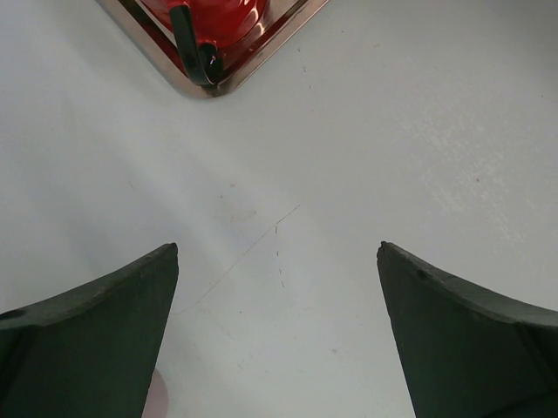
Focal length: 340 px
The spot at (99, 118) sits 276 mm from the camera.
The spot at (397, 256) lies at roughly 125 mm from the camera.
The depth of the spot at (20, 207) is 288 mm.
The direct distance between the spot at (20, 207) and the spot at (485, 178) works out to 383 mm.
